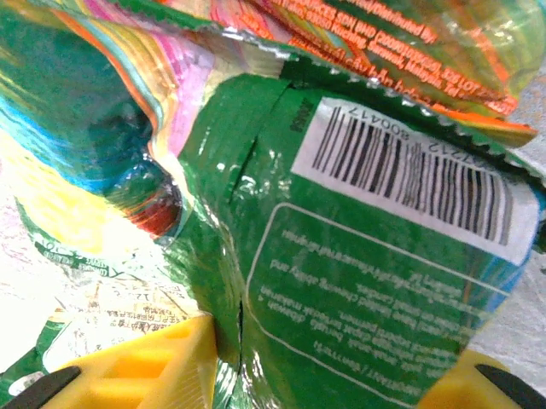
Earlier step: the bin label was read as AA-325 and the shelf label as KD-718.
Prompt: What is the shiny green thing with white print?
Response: It is a plastic packet with printed text.

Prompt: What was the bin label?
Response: AA-325

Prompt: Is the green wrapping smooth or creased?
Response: It is creased.

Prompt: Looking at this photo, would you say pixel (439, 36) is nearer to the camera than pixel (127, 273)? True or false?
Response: True.

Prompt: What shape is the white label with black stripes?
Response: Roughly rectangular

